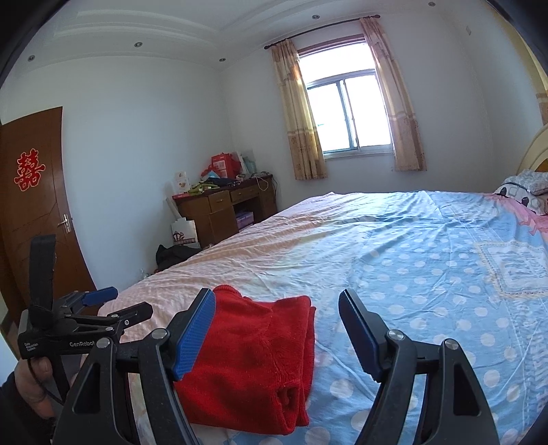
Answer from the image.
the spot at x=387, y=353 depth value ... 6.5 cm
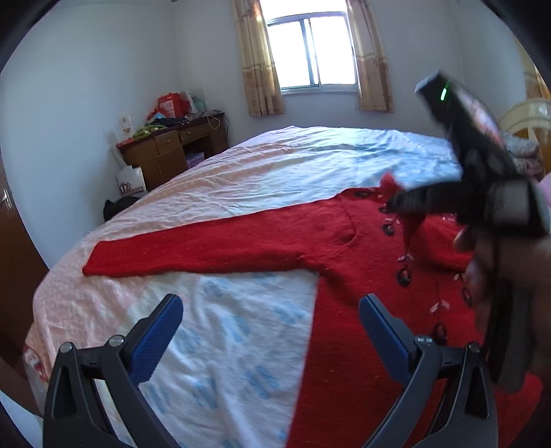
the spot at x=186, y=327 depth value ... 18.7 cm
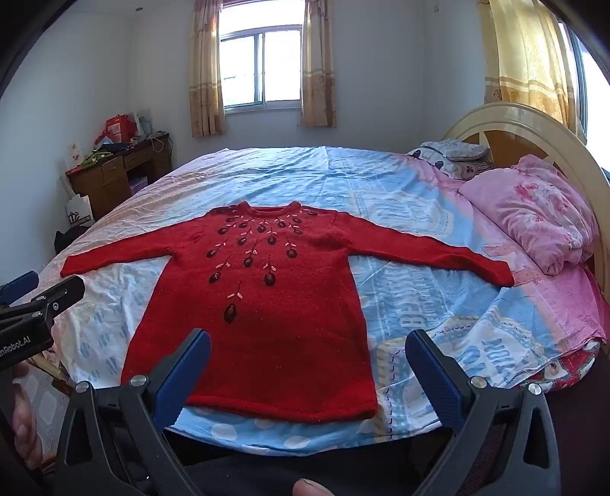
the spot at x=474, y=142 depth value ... 109.5 cm
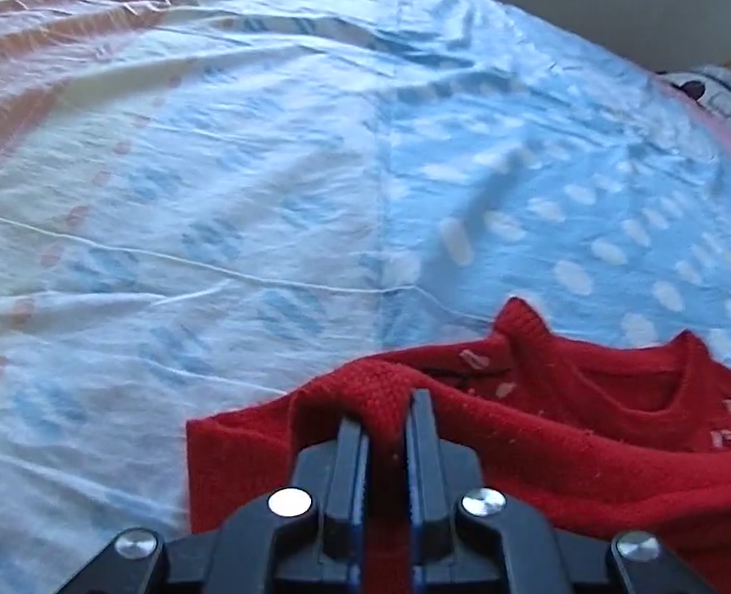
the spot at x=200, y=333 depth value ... 19.6 cm
